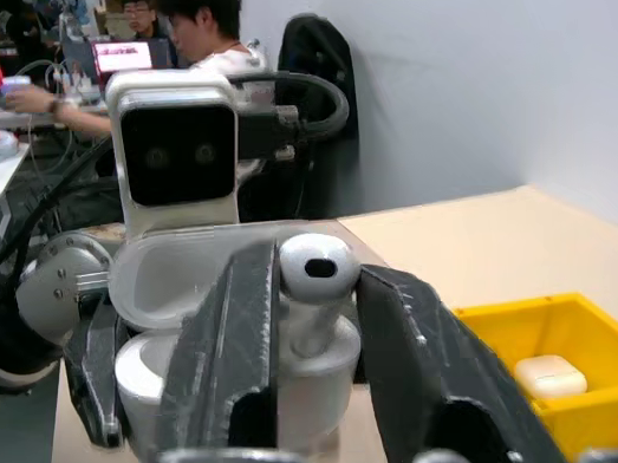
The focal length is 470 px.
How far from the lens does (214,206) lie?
179mm

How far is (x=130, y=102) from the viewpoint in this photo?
0.15 m

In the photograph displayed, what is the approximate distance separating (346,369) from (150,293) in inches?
2.26

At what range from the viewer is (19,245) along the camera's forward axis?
0.780 feet

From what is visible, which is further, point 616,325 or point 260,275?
point 616,325

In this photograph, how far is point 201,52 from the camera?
113.3cm

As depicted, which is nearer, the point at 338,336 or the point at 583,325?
the point at 338,336

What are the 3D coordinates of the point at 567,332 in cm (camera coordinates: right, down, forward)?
(22.3, 8.7, 41.0)

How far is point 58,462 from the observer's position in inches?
12.68

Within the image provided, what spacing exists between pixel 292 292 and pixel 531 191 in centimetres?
85.2

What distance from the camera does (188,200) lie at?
0.572 feet

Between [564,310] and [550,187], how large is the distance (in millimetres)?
472

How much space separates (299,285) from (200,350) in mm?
33

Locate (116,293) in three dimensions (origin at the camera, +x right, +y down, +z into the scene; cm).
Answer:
(-5.4, 1.7, 12.6)

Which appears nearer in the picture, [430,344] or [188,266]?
[430,344]

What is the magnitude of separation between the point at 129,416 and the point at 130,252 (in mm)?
49

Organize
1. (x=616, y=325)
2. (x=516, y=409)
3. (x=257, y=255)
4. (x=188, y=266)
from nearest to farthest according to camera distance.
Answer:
(x=516, y=409), (x=257, y=255), (x=188, y=266), (x=616, y=325)

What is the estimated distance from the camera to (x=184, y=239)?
137 mm

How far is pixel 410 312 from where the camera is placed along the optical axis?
0.240 ft

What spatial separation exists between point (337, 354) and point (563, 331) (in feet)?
1.23

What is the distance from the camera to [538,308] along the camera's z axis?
0.40m

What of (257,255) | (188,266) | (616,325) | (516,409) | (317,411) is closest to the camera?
(516,409)

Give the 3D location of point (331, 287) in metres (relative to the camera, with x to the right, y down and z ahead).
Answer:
(0.004, 0.011, 0.093)
